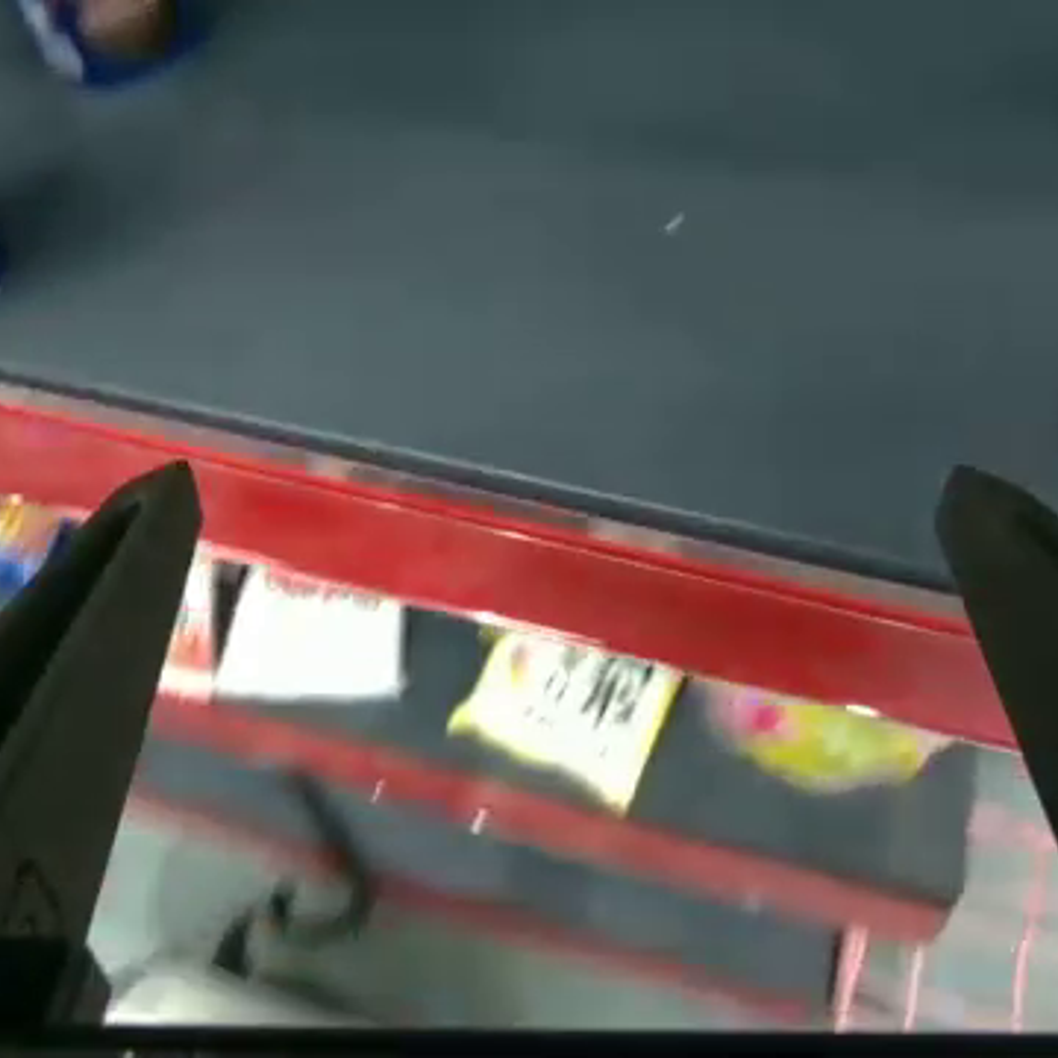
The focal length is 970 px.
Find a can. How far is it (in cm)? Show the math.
Position in the image: (113, 42)
Edges: (36, 44), (192, 44)
Apparent size = 192 - 36 = 156 px
Actual size ≈ 5.4 cm
Depth = focal length · actual size / apparent size = 970 · 5.4 / 156 = 33.6 cm
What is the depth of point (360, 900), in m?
1.043
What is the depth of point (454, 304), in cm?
29.5
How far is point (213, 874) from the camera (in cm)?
108.5
